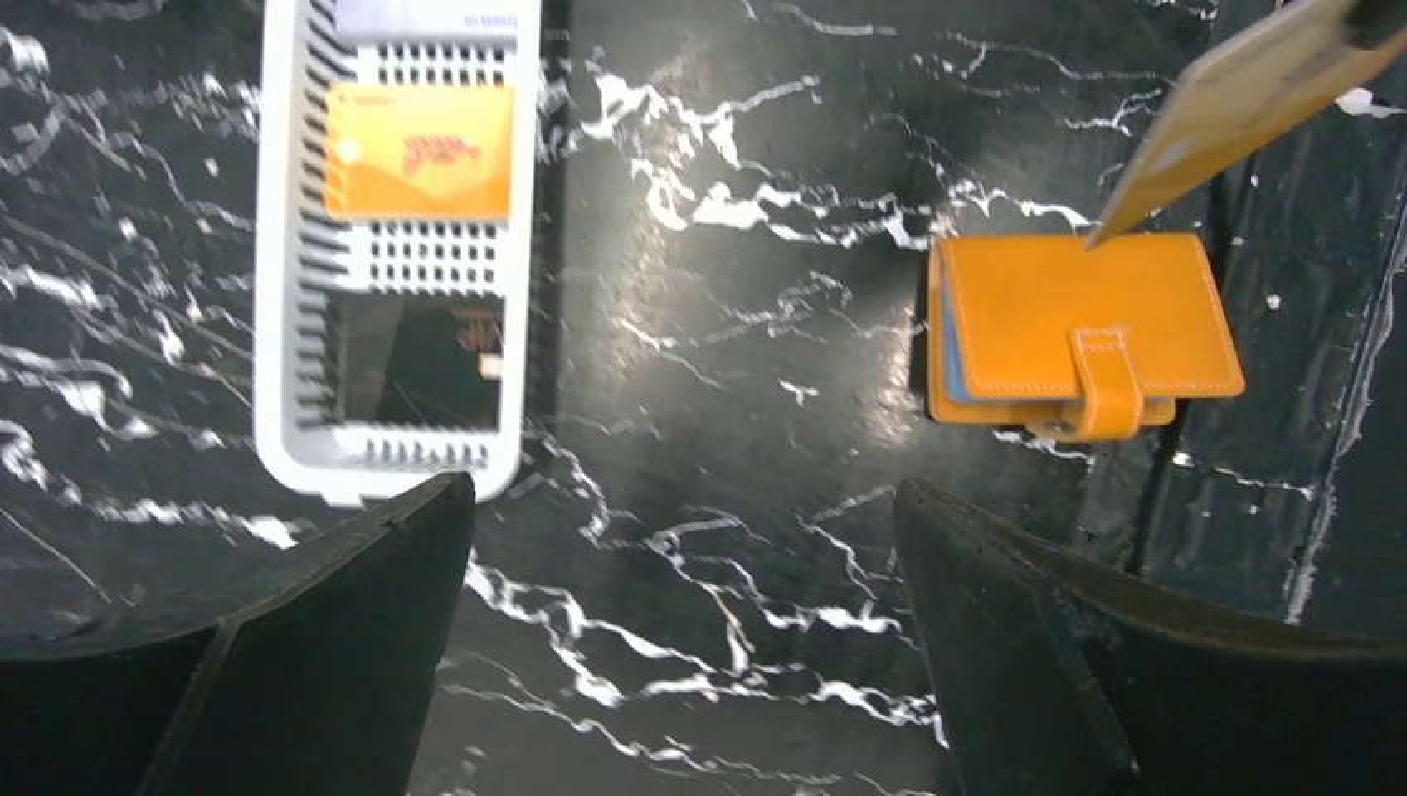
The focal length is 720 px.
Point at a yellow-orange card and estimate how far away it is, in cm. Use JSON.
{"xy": [417, 136], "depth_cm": 30.1}
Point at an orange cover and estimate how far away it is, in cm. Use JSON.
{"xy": [1092, 335], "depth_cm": 27.0}
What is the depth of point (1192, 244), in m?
0.286
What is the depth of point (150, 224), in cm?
32.4
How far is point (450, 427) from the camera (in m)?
0.311
